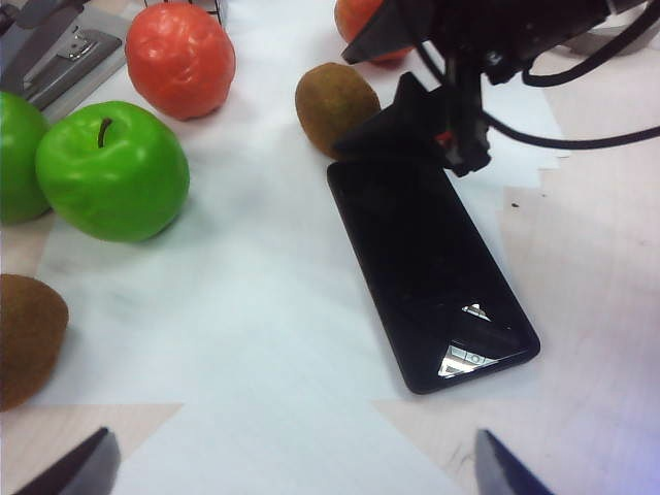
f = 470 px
I need to know whether the fruit located at (113, 175) is too wide for fingers that open to 10 centimetres. Is it? Return a boolean. False
relative to the fruit located at (113, 175), is the kiwi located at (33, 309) down or up in the photo Down.
